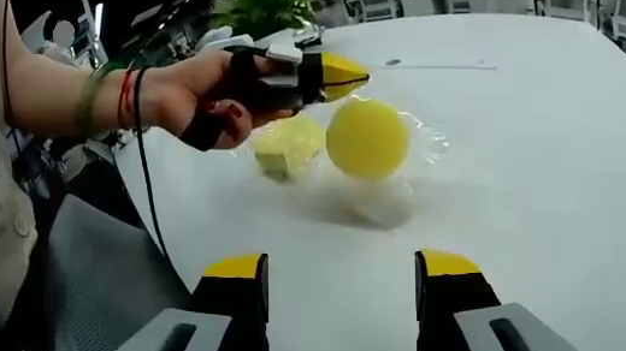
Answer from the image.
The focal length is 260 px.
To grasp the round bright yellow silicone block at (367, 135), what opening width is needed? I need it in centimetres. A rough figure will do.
8 centimetres

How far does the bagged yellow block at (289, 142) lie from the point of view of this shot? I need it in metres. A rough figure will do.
0.34 metres

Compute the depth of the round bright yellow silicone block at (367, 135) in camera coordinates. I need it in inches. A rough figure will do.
9 inches

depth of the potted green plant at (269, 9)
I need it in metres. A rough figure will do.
0.72 metres

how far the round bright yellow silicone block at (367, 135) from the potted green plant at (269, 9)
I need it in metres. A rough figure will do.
0.70 metres

